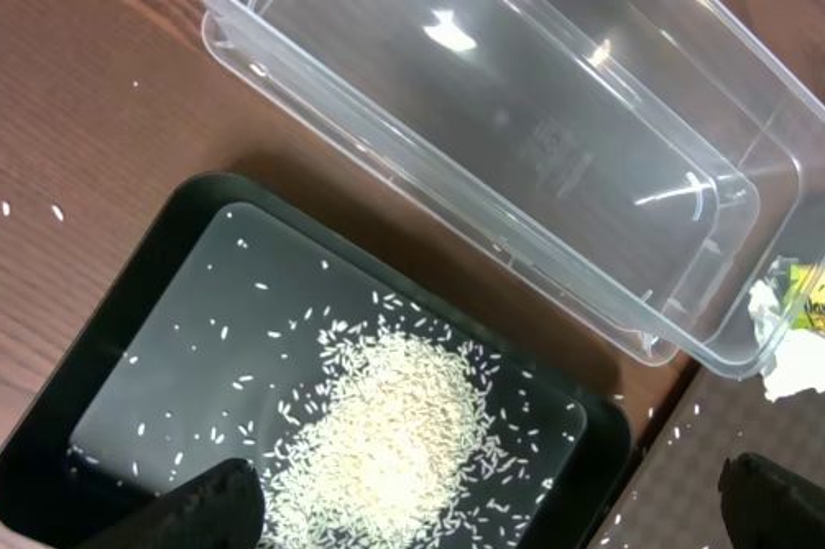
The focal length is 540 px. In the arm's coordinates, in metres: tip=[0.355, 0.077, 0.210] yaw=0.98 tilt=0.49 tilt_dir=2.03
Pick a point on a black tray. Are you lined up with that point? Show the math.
Black tray: at (64, 487)
Spot straight below the gripper: (386, 342)
Gap right in the picture ≈ -0.159 m
Gap up in the picture ≈ -0.070 m
Picture right, in the arm's axes = (cos(yaw), sin(yaw)) = (cos(0.98), sin(0.98)) = (0.557, 0.830)
Picture up, in the arm's axes = (-sin(yaw), cos(yaw)) = (-0.830, 0.557)
Move = gap right * picture right + gap up * picture up = -0.159 * (0.557, 0.830) + (-0.070) * (-0.830, 0.557) = (-0.030, -0.171) m
Target = tip + move = (0.355, 0.077) + (-0.030, -0.171) = (0.325, -0.094) m
Length of the move = sqrt((-0.030)^2 + (-0.171)^2) = 0.174 m
Lined up (within 0.02 m)? 0.174 >= 0.02, so no
